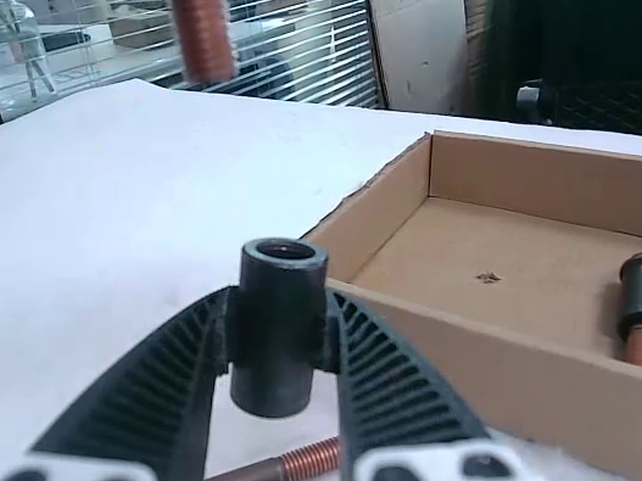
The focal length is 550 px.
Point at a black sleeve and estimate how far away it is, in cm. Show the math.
Location: (280, 323)
Edges: (277, 237), (284, 416)
Apparent span = √((284 - 277)² + (416 - 237)²) = 179 px
Physical span ≈ 4.1 cm
Distance from the camera = focal length × physical span / apparent span = 550 × 4.1 / 179 = 12.6 cm
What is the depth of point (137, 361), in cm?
10.0
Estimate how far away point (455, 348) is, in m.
0.186
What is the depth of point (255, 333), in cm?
12.1
